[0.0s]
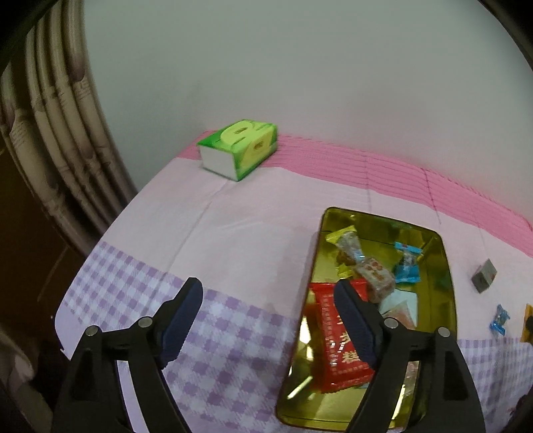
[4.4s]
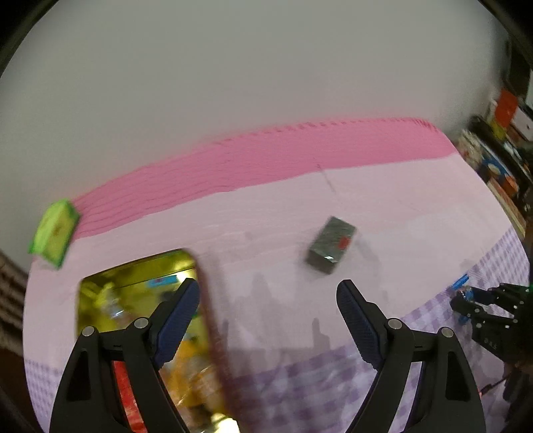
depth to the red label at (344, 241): 8.6 inches.
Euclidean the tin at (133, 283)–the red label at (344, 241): 10.5 inches.
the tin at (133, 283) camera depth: 8.6 inches.
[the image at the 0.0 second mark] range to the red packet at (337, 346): 6.0 inches.
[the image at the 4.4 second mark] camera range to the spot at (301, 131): 15.5 inches.
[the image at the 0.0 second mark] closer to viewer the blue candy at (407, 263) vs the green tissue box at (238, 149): The blue candy.
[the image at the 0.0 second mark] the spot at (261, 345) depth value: 7.3 inches.
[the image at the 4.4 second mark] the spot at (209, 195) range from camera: 12.1 inches.
